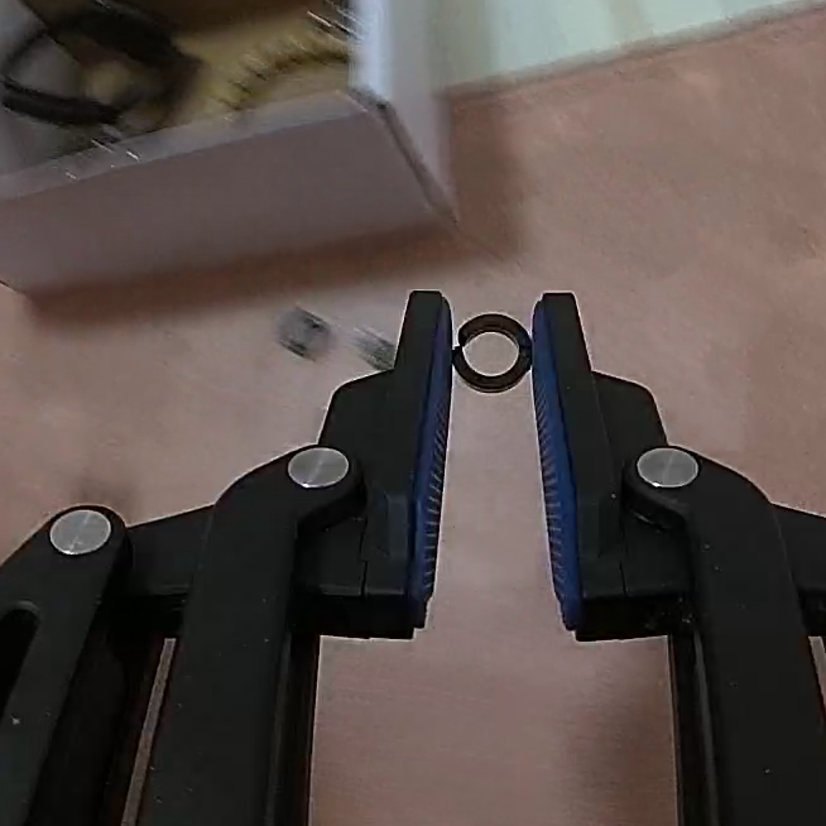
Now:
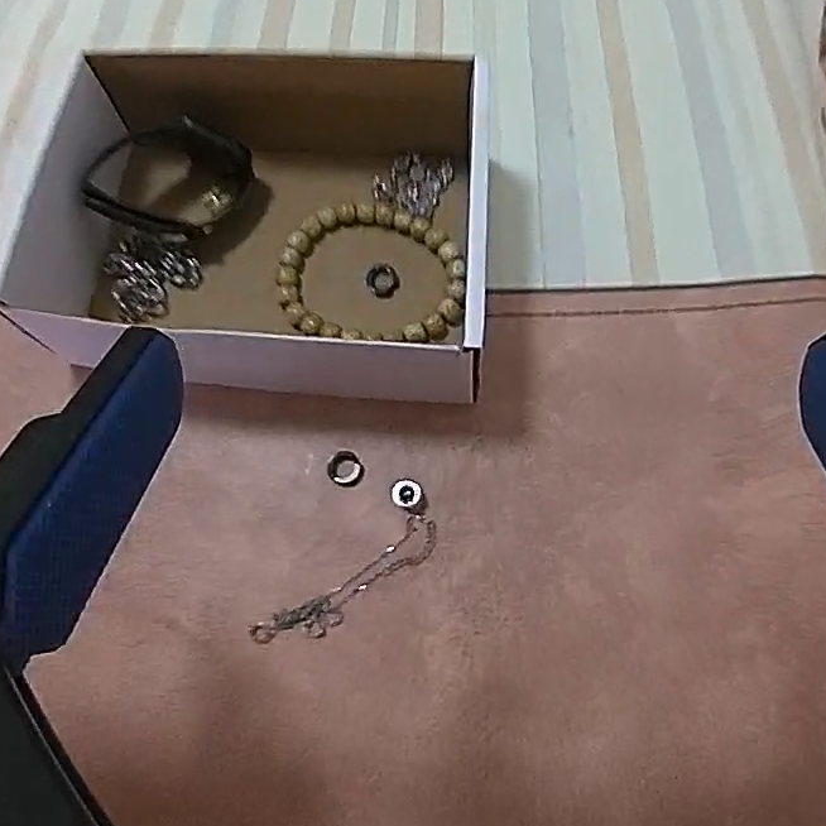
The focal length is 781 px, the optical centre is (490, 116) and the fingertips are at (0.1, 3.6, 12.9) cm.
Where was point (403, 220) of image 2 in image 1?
[337, 42]
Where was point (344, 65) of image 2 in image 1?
out of view
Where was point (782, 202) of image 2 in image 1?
out of view
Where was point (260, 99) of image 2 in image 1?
out of view
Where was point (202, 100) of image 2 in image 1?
out of view
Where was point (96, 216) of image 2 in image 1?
[21, 118]
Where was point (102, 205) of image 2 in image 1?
[21, 100]
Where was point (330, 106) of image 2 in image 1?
out of view
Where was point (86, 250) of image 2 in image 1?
[14, 154]
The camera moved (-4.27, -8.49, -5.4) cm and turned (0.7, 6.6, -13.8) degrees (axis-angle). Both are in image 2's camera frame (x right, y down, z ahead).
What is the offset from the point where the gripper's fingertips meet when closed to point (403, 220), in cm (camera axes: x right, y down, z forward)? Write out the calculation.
Match in image 1: (337, 42)
Lens distortion: small
Without the rotation = (337, 42) rotated by (-0.7, -6.6, 13.8) degrees = (264, 3)
Parallax in y = 3 - 220 = -217 px
Pixels from centre = 3 - 116 = -113 px
Depth = (focal length · move down - pixels from centre · move ahead) / parallax = (781 · (-8.49) - (-113) · (-5.4)) / (-217) = (-6630.69 - 610.2) / (-217) = -7240.89 / (-217) = 33.4 cm
Right of the camera = (x - centre x) · depth / focal length = (403 - 490) · 33.4 / 781 = -3.7 cm
Down from the camera = (y - centre y) · depth / focal length = (220 - 116) · 33.4 / 781 = 4.4 cm
Offset = (right, down, depth) - fingertips = (-3.7, 4.4, 33.4) - (0.1, 3.6, 12.9) = (-3.8, 0.8, 20.5) cm
Would closing now pinch that exact spot? no
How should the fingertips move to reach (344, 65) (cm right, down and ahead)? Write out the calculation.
Match in image 1: out of view, so can't triangulate
Depth by eye ≈ 30.6 cm
Right of the camera = (x - centre x) · depth / focal length = (344 - 490) · 30.6 / 781 = -5.7 cm
Down from the camera = (y - centre y) · depth / focal length = (65 - 116) · 30.6 / 781 = -2.0 cm
Offset = (right, down, depth) - fingertips = (-5.7, -2.0, 30.6) - (0.1, 3.6, 12.9) = (-5.8, -5.6, 17.7) cm
Would closing now pinch that exact spot? no
